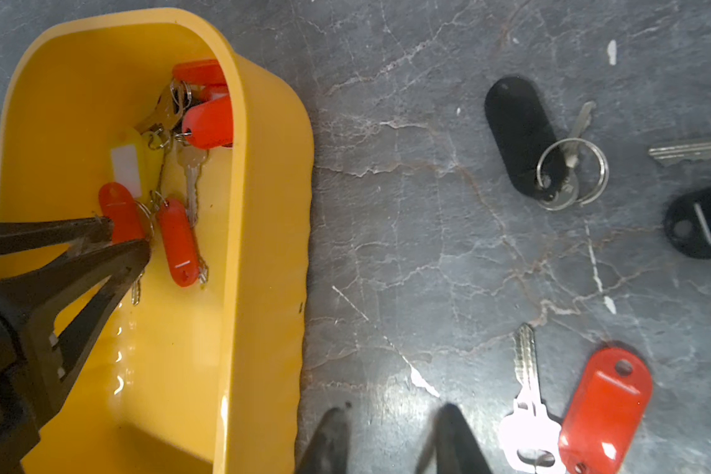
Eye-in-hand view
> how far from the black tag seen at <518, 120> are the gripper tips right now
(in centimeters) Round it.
Around 12 cm, I'd say.
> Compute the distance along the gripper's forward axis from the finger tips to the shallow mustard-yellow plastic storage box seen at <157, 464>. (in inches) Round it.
Close to 3 in.
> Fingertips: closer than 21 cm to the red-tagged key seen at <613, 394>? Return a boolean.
True
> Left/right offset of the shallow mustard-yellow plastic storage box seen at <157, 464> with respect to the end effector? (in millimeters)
Just about 140 mm to the left.
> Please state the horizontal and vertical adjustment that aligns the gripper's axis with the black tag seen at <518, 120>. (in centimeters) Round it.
Aligning the claw with the black tag seen at <518, 120> in the gripper's own frame takes 5 cm to the right and 3 cm up.
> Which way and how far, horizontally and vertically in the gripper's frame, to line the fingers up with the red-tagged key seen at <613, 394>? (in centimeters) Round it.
Shift 8 cm to the right and 5 cm down.
